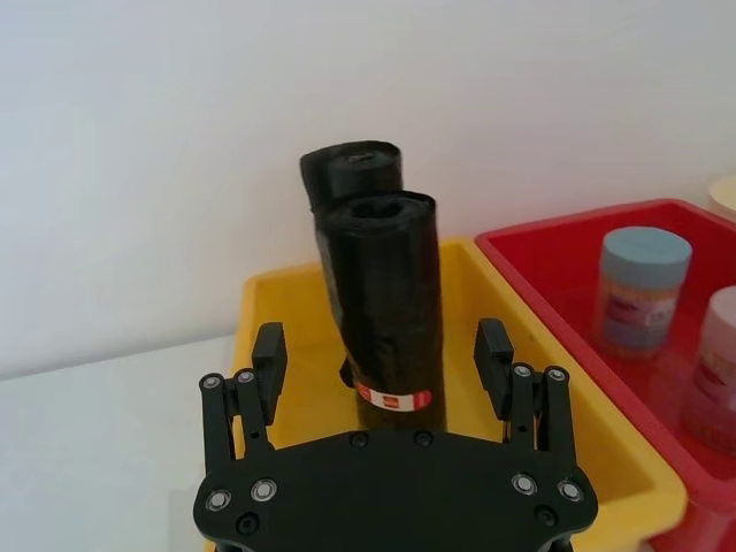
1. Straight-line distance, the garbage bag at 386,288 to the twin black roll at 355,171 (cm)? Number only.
6.4
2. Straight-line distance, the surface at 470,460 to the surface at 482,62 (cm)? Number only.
31.4
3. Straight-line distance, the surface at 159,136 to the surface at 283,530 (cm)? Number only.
32.4
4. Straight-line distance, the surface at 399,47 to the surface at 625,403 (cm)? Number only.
27.1
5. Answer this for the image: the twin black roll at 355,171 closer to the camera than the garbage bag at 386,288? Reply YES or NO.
NO
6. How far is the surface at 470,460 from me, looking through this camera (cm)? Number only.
10.7
